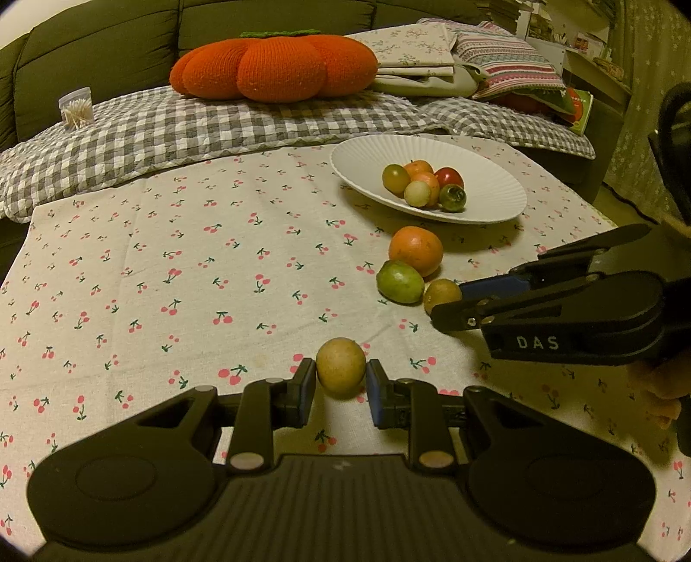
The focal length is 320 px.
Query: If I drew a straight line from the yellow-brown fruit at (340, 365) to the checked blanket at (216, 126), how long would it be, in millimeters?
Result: around 385 millimeters
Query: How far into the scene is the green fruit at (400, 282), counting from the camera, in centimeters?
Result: around 21.6 centimeters
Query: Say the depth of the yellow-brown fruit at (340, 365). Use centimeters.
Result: around 14.8 centimeters
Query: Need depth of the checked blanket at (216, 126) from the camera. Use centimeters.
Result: around 37.5 centimeters
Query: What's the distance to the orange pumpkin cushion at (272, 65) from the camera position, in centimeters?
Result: around 35.2 centimeters
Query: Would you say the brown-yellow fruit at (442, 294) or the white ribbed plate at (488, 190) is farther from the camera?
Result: the white ribbed plate
